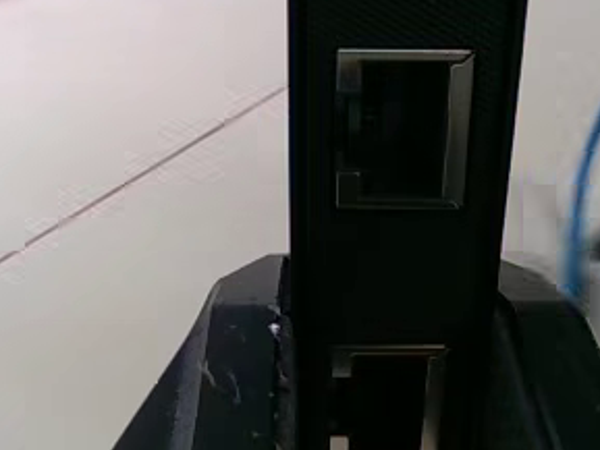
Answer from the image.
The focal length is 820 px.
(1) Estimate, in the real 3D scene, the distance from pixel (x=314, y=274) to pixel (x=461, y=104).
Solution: approximately 2 cm
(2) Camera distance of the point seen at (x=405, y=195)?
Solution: approximately 8 cm
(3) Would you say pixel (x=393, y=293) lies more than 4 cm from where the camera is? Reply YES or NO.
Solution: YES
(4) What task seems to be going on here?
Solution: Possibly handling a black object with metal-framed openings
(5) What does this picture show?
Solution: A black upright object with two metal-framed rectangular openings stands between dark gripper parts, over a pale surface with a thin dark line, with a blurry blue cable-like strand at the right.
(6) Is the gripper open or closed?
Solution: It's hard to tell from this view
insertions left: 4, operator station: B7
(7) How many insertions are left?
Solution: There are 4 insertions left.
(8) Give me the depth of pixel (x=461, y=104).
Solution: approximately 7 cm
